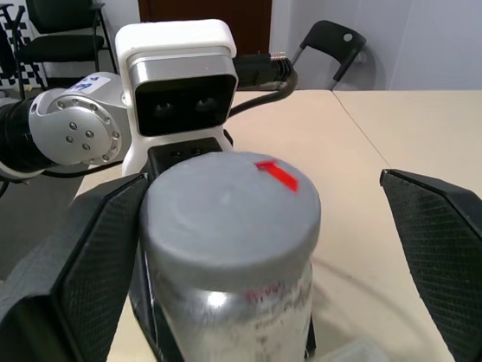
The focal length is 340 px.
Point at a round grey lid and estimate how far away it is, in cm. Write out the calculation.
Pixel: (226, 228)
Edges: (142, 226), (319, 217)
Apparent span = √((319 - 142)² + (226 - 217)²) = 177 px
Real span ≈ 4.5 cm
Depth = focal length × real span / apparent span = 340 × 4.5 / 177 = 8.6 cm
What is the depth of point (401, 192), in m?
0.091
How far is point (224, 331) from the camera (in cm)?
7.9
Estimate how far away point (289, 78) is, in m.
0.164
